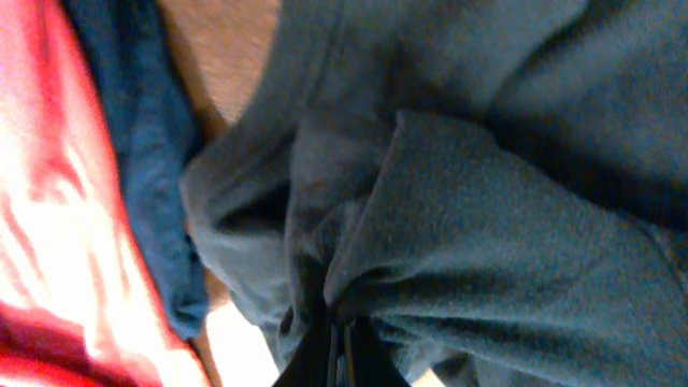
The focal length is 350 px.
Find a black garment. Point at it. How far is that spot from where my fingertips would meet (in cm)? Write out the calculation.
Where the fingertips would meet: at (341, 317), depth ≈ 9.5 cm
Black garment: at (118, 25), depth ≈ 13.6 cm
Forward = object depth − fingertip depth = 13.6 − 9.5 = 4.1 cm
Right of the fingertips ≈ -8.8 cm
Down from the fingertips ≈ -10.0 cm
Distance = √(forward² + right² + down²) = √(4.1² + (-8.8)² + (-10.0)²) = 13.9 cm
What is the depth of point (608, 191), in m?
0.122
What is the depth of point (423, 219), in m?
0.106
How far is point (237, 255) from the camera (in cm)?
13.3
